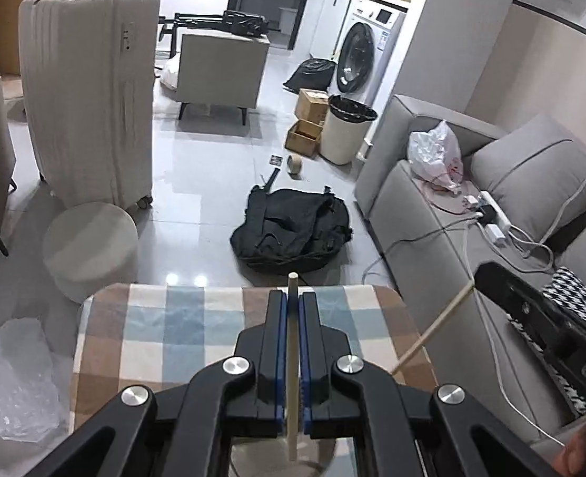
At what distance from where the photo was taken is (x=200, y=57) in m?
1.313

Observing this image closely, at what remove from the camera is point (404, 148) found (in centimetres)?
103.4

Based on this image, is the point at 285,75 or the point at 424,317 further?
the point at 285,75

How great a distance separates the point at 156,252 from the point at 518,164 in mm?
1237

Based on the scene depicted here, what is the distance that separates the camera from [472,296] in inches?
27.22

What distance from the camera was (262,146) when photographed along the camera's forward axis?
5.084 feet

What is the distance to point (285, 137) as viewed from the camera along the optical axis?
166.8cm

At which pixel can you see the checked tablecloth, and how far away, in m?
(165, 338), 0.443 m

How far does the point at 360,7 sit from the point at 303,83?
2.202ft

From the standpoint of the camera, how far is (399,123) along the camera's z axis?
102.1 cm

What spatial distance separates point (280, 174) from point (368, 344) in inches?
39.86

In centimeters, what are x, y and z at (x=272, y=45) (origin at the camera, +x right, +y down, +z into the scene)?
(-22.1, -208.5, 306.7)

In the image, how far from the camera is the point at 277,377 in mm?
78

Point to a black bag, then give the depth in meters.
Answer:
(291, 230), 1.069 meters

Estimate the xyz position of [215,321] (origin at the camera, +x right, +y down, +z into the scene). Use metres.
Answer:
(-0.121, 0.131, 0.487)

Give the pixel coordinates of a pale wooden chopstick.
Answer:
(292, 369)

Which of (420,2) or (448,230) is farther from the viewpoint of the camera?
(420,2)

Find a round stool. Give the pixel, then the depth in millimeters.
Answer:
[91,245], 696 millimeters

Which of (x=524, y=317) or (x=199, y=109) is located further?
(x=199, y=109)

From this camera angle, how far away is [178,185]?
1.216m

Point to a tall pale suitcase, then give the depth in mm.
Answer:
(91, 95), 619 mm

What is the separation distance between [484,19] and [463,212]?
1163mm

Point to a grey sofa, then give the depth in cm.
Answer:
[449, 243], 79.5 cm
